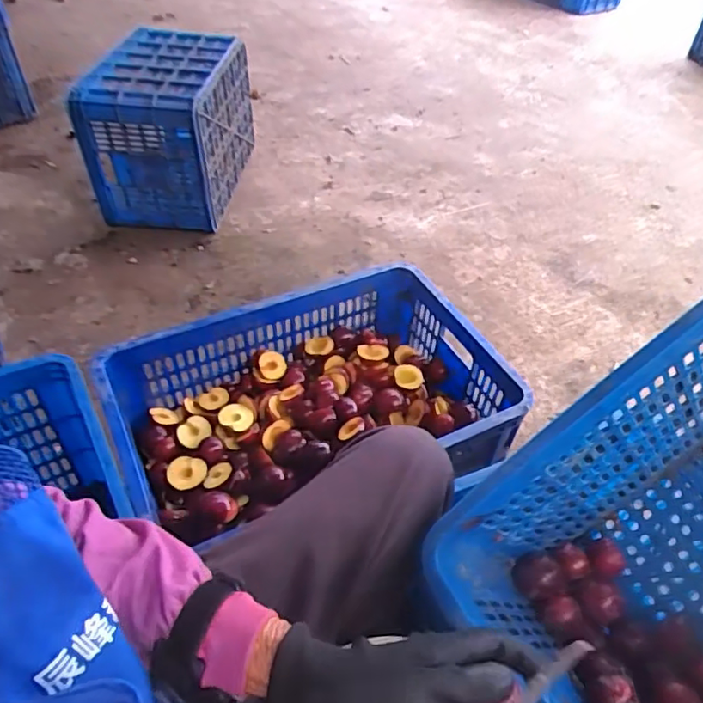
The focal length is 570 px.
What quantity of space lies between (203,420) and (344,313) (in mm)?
301

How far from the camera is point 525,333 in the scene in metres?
1.325

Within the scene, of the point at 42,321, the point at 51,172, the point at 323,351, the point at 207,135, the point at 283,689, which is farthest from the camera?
the point at 51,172

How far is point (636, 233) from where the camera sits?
63.82 inches

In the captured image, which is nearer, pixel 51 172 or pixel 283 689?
pixel 283 689

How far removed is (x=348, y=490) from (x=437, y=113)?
6.341ft

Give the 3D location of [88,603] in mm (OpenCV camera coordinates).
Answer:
(-146, 141, 320)

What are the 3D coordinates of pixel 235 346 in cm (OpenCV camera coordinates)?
(-18.7, -0.8, 92.9)

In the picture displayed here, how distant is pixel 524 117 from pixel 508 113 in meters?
0.064

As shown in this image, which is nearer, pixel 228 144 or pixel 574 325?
pixel 574 325

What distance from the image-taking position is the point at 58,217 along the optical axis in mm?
1660

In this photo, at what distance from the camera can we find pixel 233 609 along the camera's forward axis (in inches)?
14.01

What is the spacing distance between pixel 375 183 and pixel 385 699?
165.9cm

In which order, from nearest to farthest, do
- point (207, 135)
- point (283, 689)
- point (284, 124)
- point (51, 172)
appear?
point (283, 689), point (207, 135), point (51, 172), point (284, 124)

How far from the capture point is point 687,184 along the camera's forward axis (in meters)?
1.806

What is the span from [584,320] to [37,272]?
135.7cm

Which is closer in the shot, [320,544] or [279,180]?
[320,544]

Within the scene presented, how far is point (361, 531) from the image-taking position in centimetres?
54.7

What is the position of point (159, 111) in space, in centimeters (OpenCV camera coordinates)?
(-45.6, -57.1, 137.0)

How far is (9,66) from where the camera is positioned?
6.394 ft

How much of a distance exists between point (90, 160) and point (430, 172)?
976 millimetres

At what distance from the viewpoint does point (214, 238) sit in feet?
5.141

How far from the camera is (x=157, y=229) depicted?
1.574m
